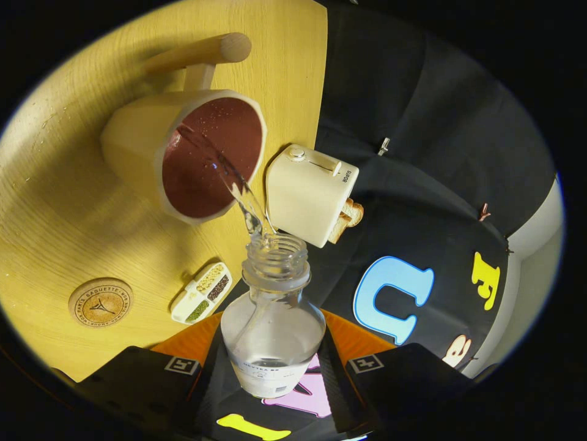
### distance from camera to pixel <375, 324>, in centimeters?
52.0 cm.

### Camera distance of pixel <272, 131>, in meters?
0.340 m.

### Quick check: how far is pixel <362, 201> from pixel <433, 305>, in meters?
0.566 m.

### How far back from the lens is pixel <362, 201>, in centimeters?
79.5 cm.

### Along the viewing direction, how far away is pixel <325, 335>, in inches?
3.9 in.

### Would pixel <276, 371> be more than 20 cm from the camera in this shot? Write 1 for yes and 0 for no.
0

